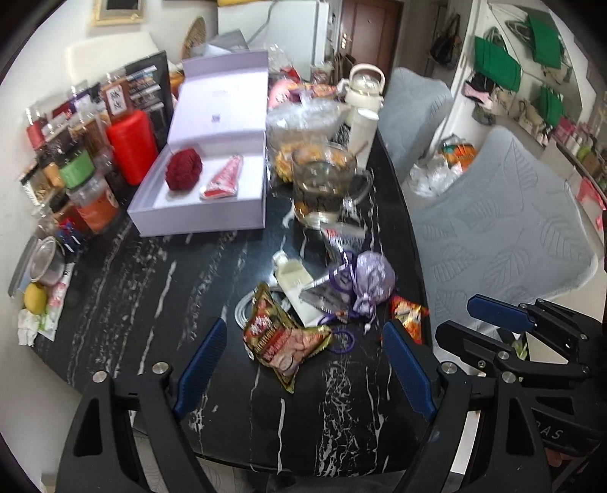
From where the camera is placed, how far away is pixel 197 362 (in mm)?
77

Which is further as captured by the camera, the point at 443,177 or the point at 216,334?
the point at 443,177

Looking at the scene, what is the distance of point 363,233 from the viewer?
12.53 inches

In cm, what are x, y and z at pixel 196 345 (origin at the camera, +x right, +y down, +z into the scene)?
(-4.4, 3.7, 8.5)

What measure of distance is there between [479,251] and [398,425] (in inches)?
15.89

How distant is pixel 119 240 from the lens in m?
0.322

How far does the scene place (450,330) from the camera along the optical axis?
11.1 cm

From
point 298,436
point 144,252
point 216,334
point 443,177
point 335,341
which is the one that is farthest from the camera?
point 443,177

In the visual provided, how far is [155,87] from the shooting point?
1.137 ft

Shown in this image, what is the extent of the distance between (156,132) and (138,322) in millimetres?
444

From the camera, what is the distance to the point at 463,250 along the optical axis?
44.8 cm

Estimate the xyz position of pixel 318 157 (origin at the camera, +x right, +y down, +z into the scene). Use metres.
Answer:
(0.022, -0.137, 0.302)

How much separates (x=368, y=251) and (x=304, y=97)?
37.4 cm

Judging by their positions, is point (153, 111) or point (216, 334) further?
point (153, 111)

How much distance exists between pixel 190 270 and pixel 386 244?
0.295 meters

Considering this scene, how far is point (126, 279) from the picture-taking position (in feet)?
0.924

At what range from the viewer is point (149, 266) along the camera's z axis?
0.298m

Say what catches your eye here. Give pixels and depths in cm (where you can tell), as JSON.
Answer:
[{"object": "glass teapot", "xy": [326, 186]}, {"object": "table", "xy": [151, 296], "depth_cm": 27.2}, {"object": "red canister", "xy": [132, 146], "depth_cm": 33.8}]
